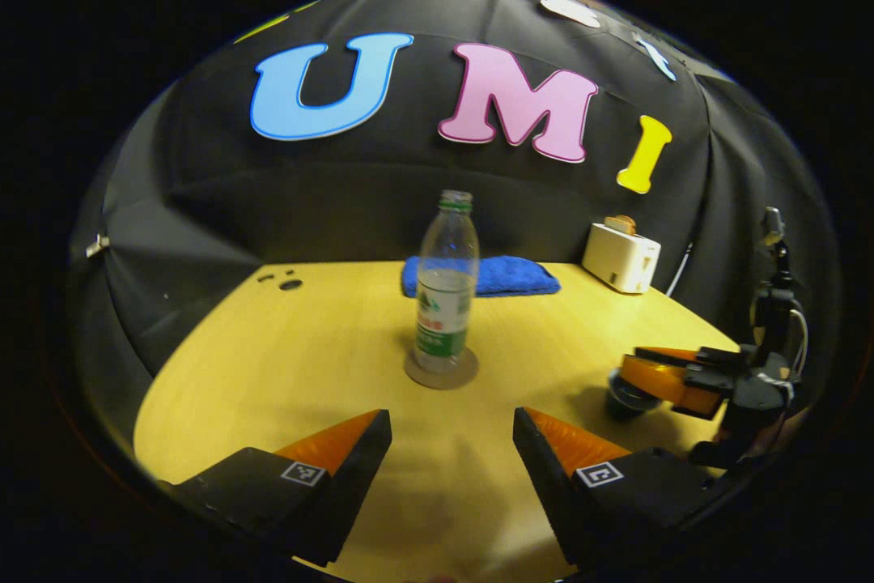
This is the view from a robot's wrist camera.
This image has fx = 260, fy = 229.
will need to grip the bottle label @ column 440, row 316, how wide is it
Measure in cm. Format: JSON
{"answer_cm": 5.2}
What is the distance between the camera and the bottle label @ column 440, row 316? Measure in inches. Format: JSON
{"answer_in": 10.2}
